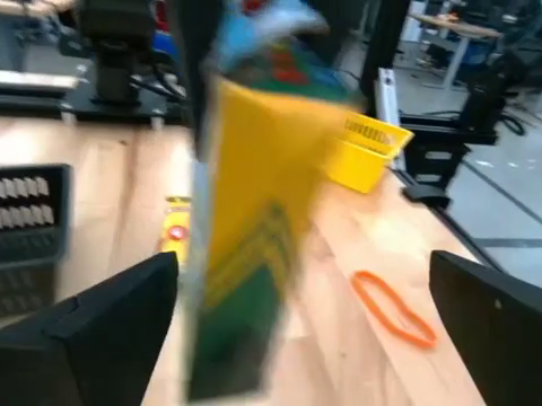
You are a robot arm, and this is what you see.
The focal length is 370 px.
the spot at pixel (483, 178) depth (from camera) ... 100.8 inches
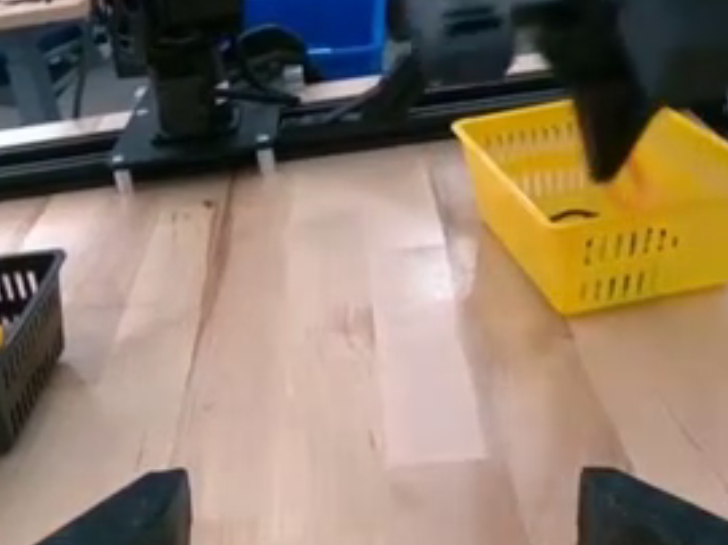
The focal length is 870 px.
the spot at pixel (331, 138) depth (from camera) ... 25.9 inches
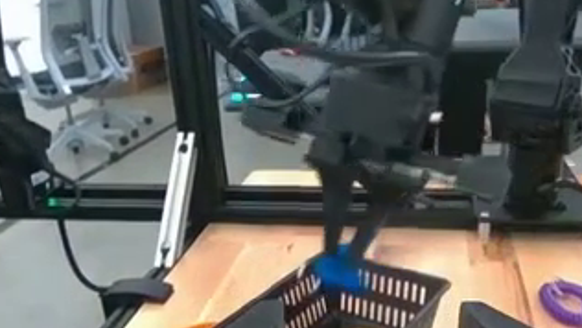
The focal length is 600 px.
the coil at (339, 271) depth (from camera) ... 17.3 inches
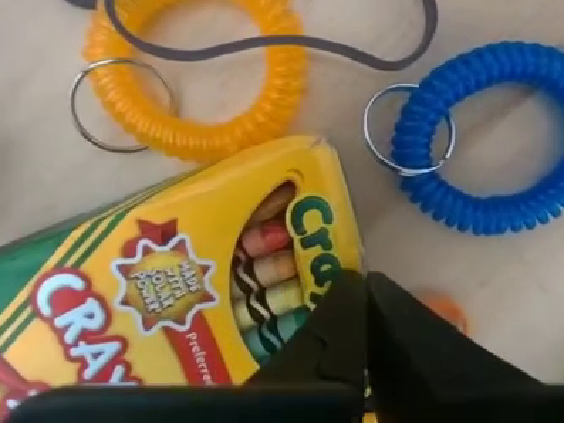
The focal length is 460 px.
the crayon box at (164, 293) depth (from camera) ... 3.6 inches
